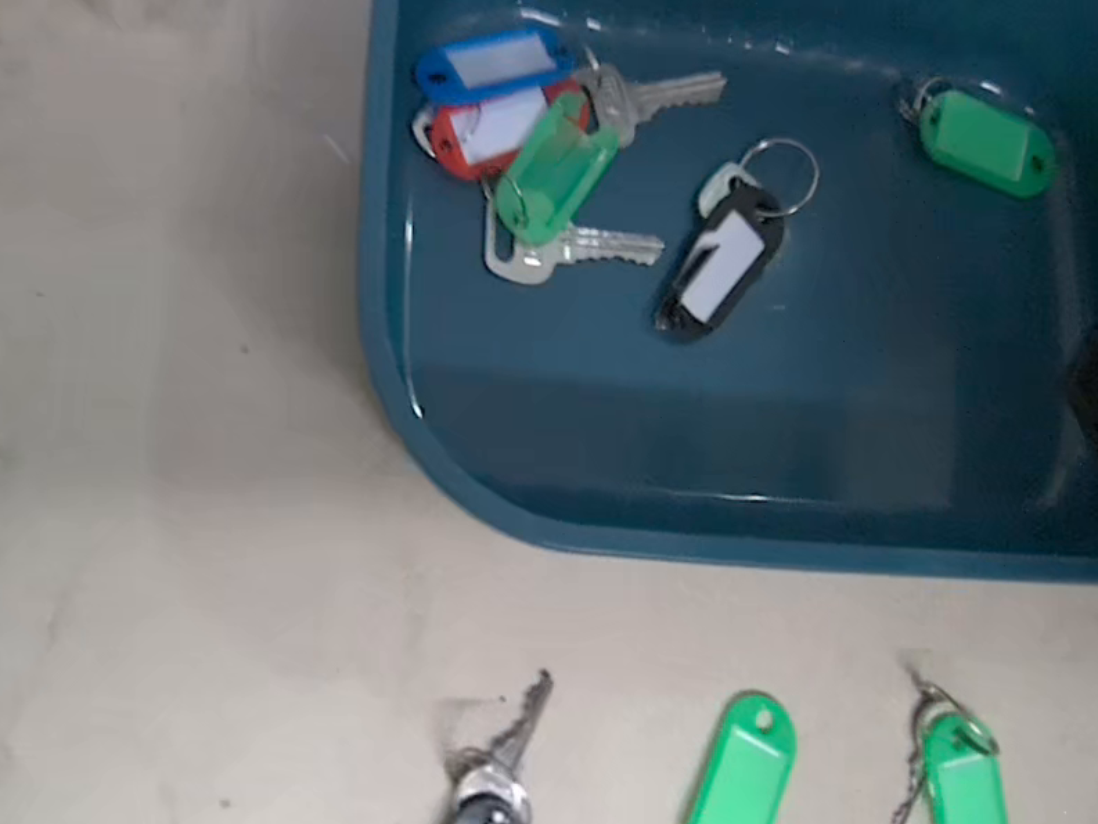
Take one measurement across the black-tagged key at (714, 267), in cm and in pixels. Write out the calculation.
Real size ≈ 5.2 cm
Endpoints: (664, 332), (773, 195)
Size in pixels = √((773 - 664)² + (332 - 195)²) = 175 px
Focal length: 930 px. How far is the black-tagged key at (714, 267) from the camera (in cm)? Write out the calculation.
Depth = focal length × real size / size in pixels = 930 × 5.2 / 175 = 27.6 cm
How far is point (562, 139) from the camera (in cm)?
26.2
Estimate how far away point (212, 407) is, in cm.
24.1
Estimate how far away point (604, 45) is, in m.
0.274
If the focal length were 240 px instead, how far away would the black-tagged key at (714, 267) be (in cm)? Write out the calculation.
Depth = focal length × real size / size in pixels = 240 × 5.2 / 175 = 7.1 cm
